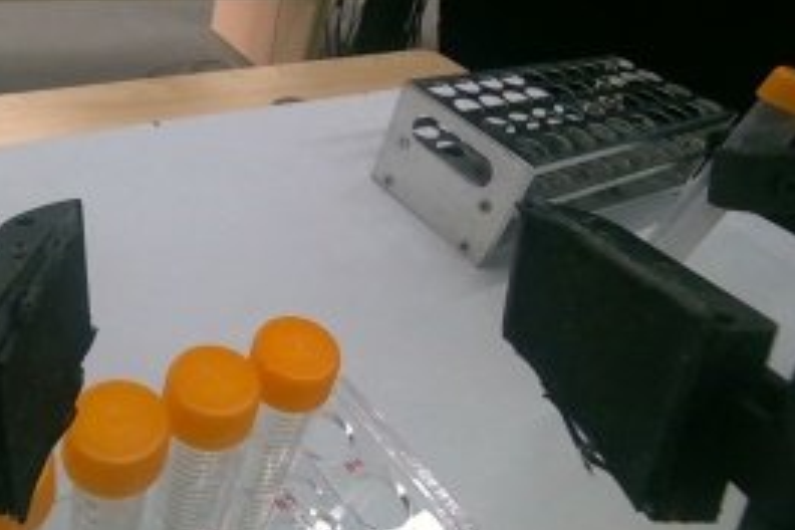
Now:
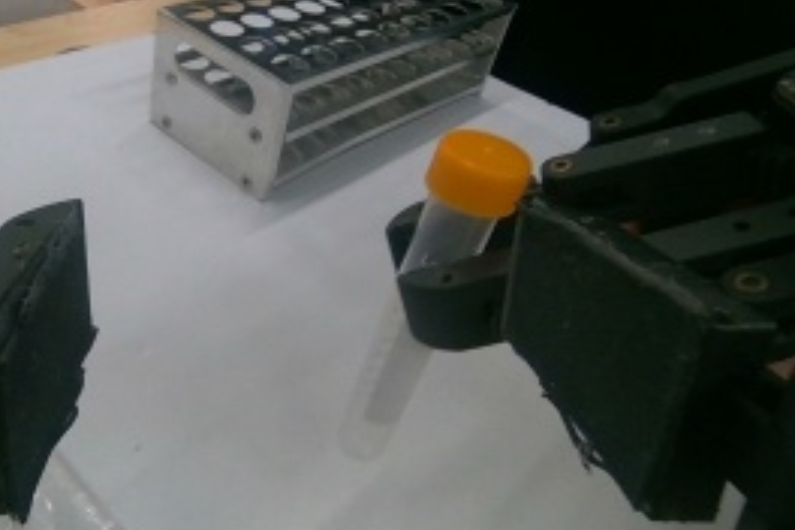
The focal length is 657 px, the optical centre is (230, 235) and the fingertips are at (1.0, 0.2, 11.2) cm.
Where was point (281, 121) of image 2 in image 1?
[515, 198]
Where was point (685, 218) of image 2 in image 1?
out of view
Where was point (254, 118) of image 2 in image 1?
[487, 191]
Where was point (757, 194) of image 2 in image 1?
out of view
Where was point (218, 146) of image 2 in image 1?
[441, 209]
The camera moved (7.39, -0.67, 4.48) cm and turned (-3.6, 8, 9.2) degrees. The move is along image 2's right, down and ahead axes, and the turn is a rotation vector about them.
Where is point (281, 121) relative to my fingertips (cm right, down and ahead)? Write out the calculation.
In image 1: (515, 198)
Lens distortion: small
Corrected for the turn = (515, 198) rotated by (3.6, -8, -9.2) degrees = (401, 123)
Shift in x = 401 − 281 = 120 px
Pixels from centre = 401 − 230 = 171 px
Depth = (focal length × move right − pixels from centre × move ahead) ÷ shift = (657 × 7.39 − 171 × 4.48) ÷ 120 = (4855.23 − 766.08) ÷ 120 = 4089.15 ÷ 120 = 34.1 cm
Right of the camera = (x − centre x) × depth ÷ focal length = (281 − 230) × 34.1 ÷ 657 = 2.6 cm
Down from the camera = (y − centre y) × depth ÷ focal length = (121 − 235) × 34.1 ÷ 657 = -5.9 cm
Offset = (right, down, depth) − fingertips = (2.6, -5.9, 34.1) − (1.0, 0.2, 11.2) = (1.6, -6.1, 22.9) cm
Would closing now pinch that exact spot? no
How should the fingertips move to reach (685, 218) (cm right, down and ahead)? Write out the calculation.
In image 1: out of view, so can't triangulate
Depth ≈ 16.6 cm
Right of the camera = (x − centre x) × depth ÷ focal length = (685 − 230) × 16.6 ÷ 657 = 11.5 cm
Down from the camera = (y − centre y) × depth ÷ focal length = (218 − 235) × 16.6 ÷ 657 = -0.4 cm
Offset = (right, down, depth) − fingertips = (11.5, -0.4, 16.6) − (1.0, 0.2, 11.2) = (10.5, -0.6, 5.4) cm
Would closing now pinch that exact spot? no
